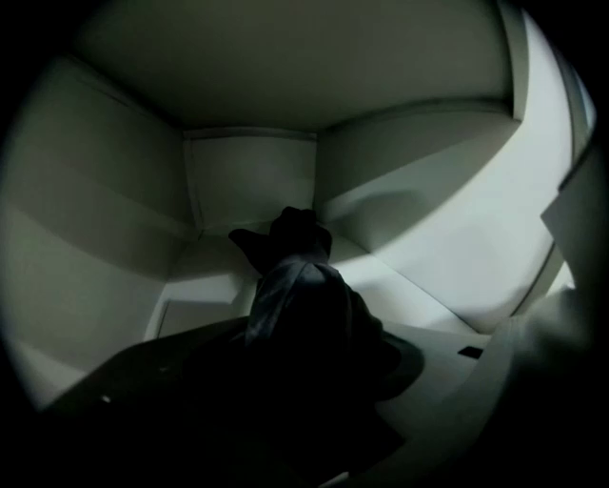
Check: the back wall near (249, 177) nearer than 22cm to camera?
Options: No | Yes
No
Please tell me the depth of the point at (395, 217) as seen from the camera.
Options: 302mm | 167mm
167mm
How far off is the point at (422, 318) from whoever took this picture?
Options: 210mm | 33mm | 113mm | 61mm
113mm
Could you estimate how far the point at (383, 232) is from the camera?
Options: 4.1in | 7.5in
7.5in
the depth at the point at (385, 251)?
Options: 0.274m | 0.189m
0.189m
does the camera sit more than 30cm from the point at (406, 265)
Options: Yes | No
No
